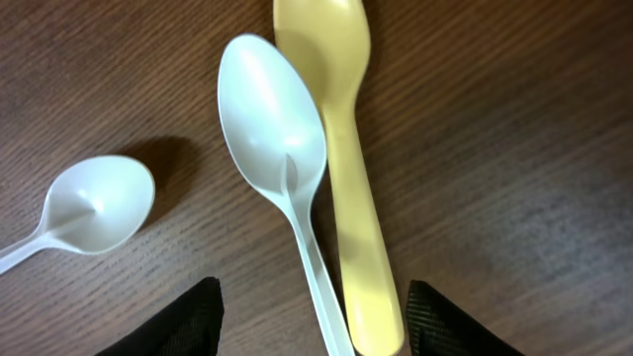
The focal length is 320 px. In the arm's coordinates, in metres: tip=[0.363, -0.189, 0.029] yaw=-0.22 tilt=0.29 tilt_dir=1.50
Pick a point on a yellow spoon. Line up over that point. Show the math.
Yellow spoon: at (348, 148)
Going straight down, the gripper lands at: (317, 250)
Error right in the picture ≈ 0.011 m
Error up in the picture ≈ 0.041 m
Picture right, in the arm's axes = (cos(yaw), sin(yaw)) = (cos(-0.22), sin(-0.22)) = (0.976, -0.218)
Picture up, in the arm's axes = (-sin(yaw), cos(yaw)) = (0.218, 0.976)
Move = error right * picture right + error up * picture up = 0.011 * (0.976, -0.218) + 0.041 * (0.218, 0.976) = (0.020, 0.038) m
New position = tip + move = (0.363, -0.189) + (0.020, 0.038) = (0.383, -0.151) m
Distance to move = sqrt(0.020^2 + 0.038^2) = 0.043 m
Lined up to begin with (within 0.02 m)? 0.043 >= 0.02, so no
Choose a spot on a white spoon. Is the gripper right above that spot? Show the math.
White spoon: at (277, 138)
Going straight down, the gripper lands at: (317, 250)
Error right in the picture ≈ -0.015 m
Error up in the picture ≈ 0.045 m
Picture right, in the arm's axes = (cos(yaw), sin(yaw)) = (cos(-0.22), sin(-0.22)) = (0.976, -0.218)
Picture up, in the arm's axes = (-sin(yaw), cos(yaw)) = (0.218, 0.976)
Move = error right * picture right + error up * picture up = -0.015 * (0.976, -0.218) + 0.045 * (0.218, 0.976) = (-0.005, 0.047) m
New position = tip + move = (0.363, -0.189) + (-0.005, 0.047) = (0.358, -0.142) m
Distance to move = sqrt((-0.005)^2 + 0.047^2) = 0.047 m
Lined up (within 0.02 m)? 0.047 >= 0.02, so no
